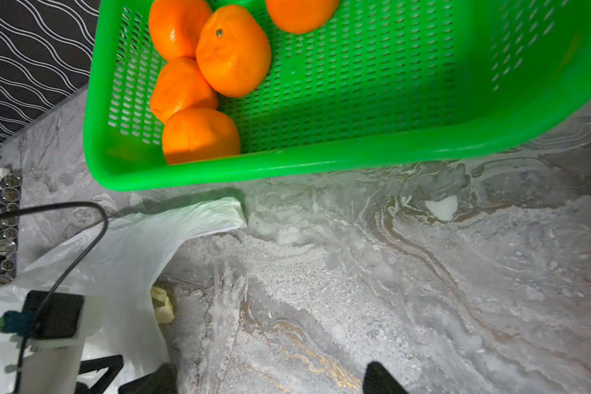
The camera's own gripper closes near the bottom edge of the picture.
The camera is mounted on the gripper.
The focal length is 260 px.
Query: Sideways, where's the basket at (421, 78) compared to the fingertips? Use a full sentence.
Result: Lining my fingers up with the basket takes a sideways move of 127 millimetres to the right.
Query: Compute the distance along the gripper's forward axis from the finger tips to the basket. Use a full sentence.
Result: Ignoring sideways offset, the basket is ahead of the fingertips along the approach axis by 196 millimetres.
